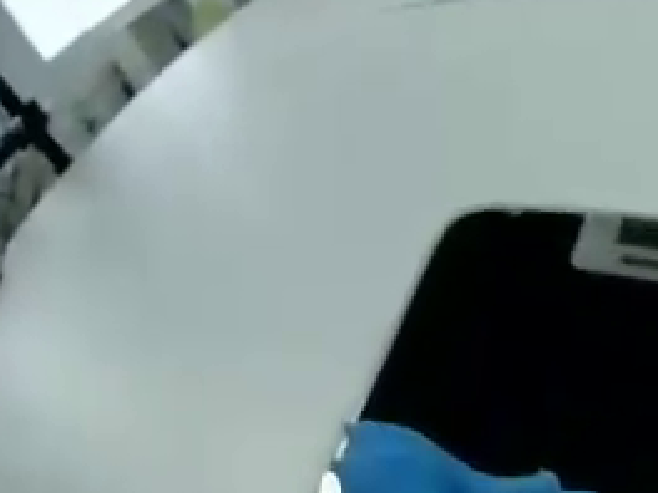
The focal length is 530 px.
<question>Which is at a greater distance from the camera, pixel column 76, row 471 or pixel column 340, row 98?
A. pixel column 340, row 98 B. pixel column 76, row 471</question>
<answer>A</answer>
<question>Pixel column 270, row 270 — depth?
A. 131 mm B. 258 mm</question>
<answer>B</answer>
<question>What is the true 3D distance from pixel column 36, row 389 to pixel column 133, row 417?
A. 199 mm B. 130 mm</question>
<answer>B</answer>
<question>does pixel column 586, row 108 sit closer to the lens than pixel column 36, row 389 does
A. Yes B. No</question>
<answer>A</answer>
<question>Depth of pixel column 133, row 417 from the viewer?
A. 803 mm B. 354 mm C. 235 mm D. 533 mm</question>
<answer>C</answer>
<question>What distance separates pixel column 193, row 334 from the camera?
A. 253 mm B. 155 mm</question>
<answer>A</answer>
